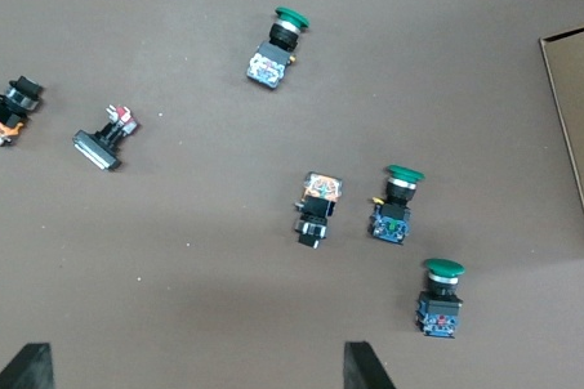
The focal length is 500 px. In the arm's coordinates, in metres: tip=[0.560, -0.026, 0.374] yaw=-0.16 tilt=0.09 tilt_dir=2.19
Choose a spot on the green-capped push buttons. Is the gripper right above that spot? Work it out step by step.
Green-capped push buttons: pixel (392, 219)
Going straight down, the gripper lands at: (241, 215)
Offset right in the image ≈ 0.157 m
Offset up in the image ≈ -0.003 m
Image right, in the arm's axes = (cos(yaw), sin(yaw)) = (cos(-0.16), sin(-0.16)) = (0.987, -0.159)
Image up, in the arm's axes = (-sin(yaw), cos(yaw)) = (0.159, 0.987)
Move = offset right × image right + offset up × image up = 0.157 × (0.987, -0.159) + (-0.003) × (0.159, 0.987) = (0.154, -0.028) m
New position = tip + move = (0.560, -0.026) + (0.154, -0.028) = (0.714, -0.054) m
Distance to move = √(0.154² + (-0.028)²) = 0.157 m
Lined up (within 0.02 m)? 0.157 ≥ 0.02, so no
